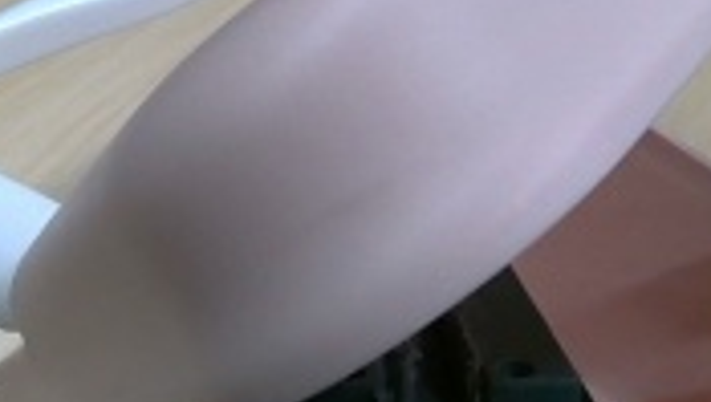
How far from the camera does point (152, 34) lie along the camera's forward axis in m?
0.455

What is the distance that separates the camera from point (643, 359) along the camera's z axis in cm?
34.7

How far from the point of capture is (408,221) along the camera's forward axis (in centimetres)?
7.7

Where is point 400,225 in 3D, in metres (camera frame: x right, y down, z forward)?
(0.004, 0.002, 0.077)

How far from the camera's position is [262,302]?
0.260 feet

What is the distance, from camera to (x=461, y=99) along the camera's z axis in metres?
0.077

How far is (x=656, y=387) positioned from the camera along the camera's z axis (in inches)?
13.75

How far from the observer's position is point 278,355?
0.081 meters

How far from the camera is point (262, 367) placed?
8.2 centimetres

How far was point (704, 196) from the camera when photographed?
295mm

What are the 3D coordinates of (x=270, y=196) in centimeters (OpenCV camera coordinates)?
(-0.7, 0.0, 7.6)
